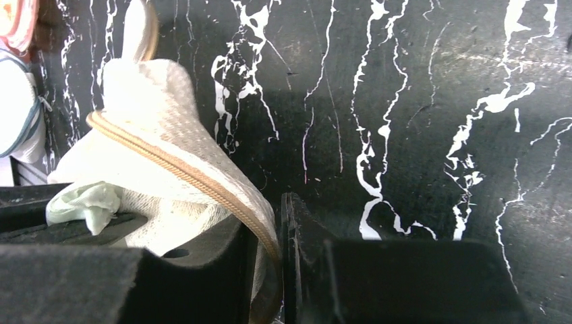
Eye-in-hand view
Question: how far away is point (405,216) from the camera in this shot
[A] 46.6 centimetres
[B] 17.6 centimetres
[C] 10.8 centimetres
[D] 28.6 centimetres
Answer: B

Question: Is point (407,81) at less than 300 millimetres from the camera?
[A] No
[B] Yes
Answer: B

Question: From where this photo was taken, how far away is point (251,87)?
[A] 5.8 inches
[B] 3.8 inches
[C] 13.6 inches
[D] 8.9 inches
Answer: D

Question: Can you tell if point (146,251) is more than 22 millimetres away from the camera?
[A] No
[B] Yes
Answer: B

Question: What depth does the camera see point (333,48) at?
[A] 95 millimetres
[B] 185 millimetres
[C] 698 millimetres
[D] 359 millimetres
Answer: B

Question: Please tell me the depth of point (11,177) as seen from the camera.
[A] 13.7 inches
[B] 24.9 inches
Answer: B

